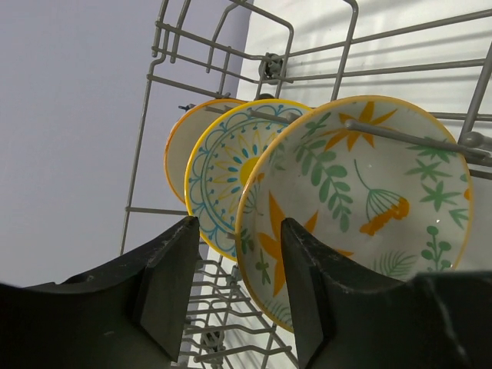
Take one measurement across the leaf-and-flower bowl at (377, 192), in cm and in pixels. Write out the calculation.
Physical size: about 11.4 cm
Opposite edges: (237, 244), (463, 157)
Apparent size = sqrt((463 - 237)^2 + (244 - 157)^2) = 242 px
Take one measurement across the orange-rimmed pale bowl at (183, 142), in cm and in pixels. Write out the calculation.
Physical size: about 8.8 cm
Opposite edges: (168, 184), (218, 98)
Apparent size = sqrt((218 - 168)^2 + (184 - 98)^2) = 99 px
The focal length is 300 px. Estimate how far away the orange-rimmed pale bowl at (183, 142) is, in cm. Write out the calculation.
Depth = focal length * physical size / apparent size = 300 * 8.8 / 99 = 26.7 cm
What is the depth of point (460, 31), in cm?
18.6
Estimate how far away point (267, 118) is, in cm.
20.9
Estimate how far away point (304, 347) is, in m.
0.09
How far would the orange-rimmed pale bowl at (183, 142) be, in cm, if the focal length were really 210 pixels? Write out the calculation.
Depth = focal length * physical size / apparent size = 210 * 8.8 / 99 = 18.7 cm
